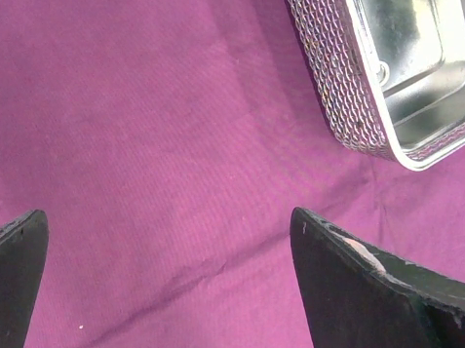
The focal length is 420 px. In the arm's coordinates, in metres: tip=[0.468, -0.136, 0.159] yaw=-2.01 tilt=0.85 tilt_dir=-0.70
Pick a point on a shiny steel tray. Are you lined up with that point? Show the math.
Shiny steel tray: pixel (437, 17)
Spot straight below the gripper: (110, 178)
Gap right in the image: about 0.272 m
Gap up in the image: about 0.124 m
Image right, in the arm's axes = (cos(yaw), sin(yaw)) = (cos(-2.01), sin(-2.01)) = (-0.425, -0.905)
Image up, in the arm's axes = (-sin(yaw), cos(yaw)) = (0.905, -0.425)
Move = gap right * image right + gap up * image up = 0.272 * (-0.425, -0.905) + 0.124 * (0.905, -0.425) = (-0.003, -0.299) m
New position = tip + move = (0.468, -0.136) + (-0.003, -0.299) = (0.465, -0.435) m
Distance to move = sqrt((-0.003)^2 + (-0.299)^2) = 0.299 m
Lined up (within 0.02 m)? 0.299 >= 0.02, so no
